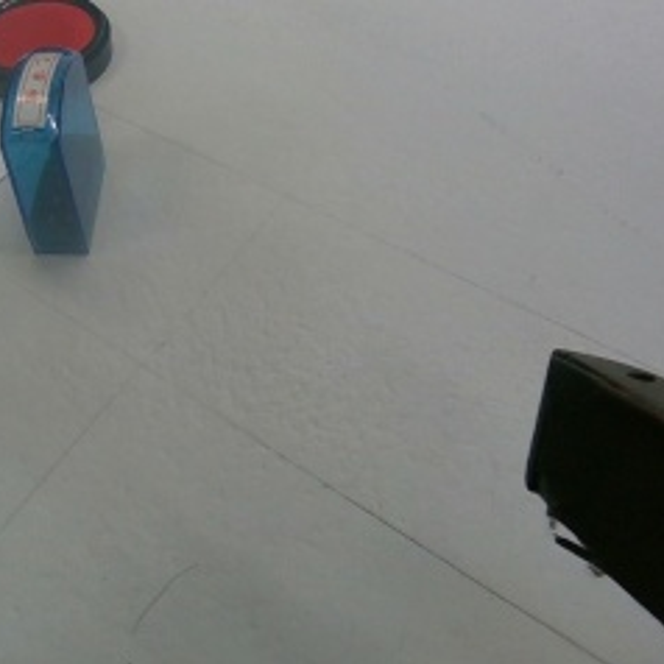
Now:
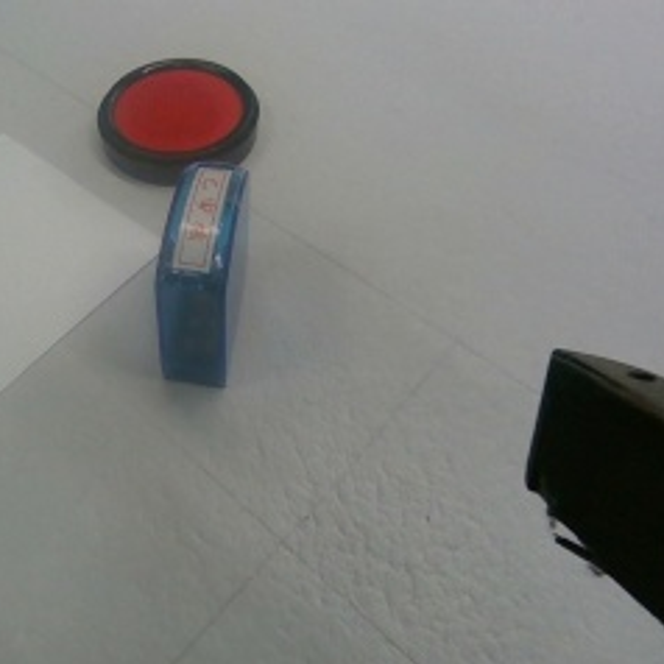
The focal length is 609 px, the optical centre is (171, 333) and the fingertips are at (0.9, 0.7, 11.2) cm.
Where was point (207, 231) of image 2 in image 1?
[39, 94]
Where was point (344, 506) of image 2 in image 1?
[194, 331]
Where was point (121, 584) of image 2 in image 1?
[3, 416]
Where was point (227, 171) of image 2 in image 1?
[59, 53]
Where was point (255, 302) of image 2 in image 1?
[114, 186]
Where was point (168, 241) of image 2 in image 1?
[8, 107]
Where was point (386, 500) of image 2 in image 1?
[229, 322]
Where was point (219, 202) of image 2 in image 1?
[49, 72]
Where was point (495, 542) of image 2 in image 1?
[319, 341]
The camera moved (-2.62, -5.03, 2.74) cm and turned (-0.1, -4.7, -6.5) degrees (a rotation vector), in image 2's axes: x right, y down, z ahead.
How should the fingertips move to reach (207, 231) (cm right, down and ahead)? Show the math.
In image 1: (39, 94)
Lens distortion: small
Corrected for the turn = (39, 94) rotated by (0.1, 4.7, 6.5) degrees = (118, 85)
Parallax in y = 85 - 231 = -146 px
Pixels from centre = 85 - 333 = -248 px
Depth = (focal length * move down - pixels from centre * move ahead) / parallax = (609 * (-5.03) - (-248) * 2.74) / (-146) = (-3063.27 - (-679.52)) / (-146) = -2383.75 / (-146) = 16.3 cm
Right of the camera = (x - centre x) * depth / focal length = (207 - 171) * 16.3 / 609 = 1.0 cm
Down from the camera = (y - centre y) * depth / focal length = (231 - 333) * 16.3 / 609 = -2.7 cm
Offset = (right, down, depth) - fingertips = (1.0, -2.7, 16.3) - (0.9, 0.7, 11.2) = (0.1, -3.4, 5.1) cm
Would closing now pinch that exact spot? no
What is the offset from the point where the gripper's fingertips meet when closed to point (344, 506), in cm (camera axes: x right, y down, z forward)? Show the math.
In image 1: (194, 331)
Lens distortion: small
Corrected for the turn = (194, 331) rotated by (0.1, 4.7, 6.5) degrees = (244, 335)
Parallax in y = 335 - 506 = -171 px
Pixels from centre = 335 - 333 = 2 px
Depth = (focal length * move down - pixels from centre * move ahead) / parallax = (609 * (-5.03) - 2 * 2.74) / (-171) = (-3063.27 - 5.48) / (-171) = -3068.75 / (-171) = 17.9 cm
Right of the camera = (x - centre x) * depth / focal length = (344 - 171) * 17.9 / 609 = 5.1 cm
Down from the camera = (y - centre y) * depth / focal length = (506 - 333) * 17.9 / 609 = 5.1 cm
Offset = (right, down, depth) - fingertips = (5.1, 5.1, 17.9) - (0.9, 0.7, 11.2) = (4.2, 4.4, 6.7) cm
Would closing now pinch that exact spot? no
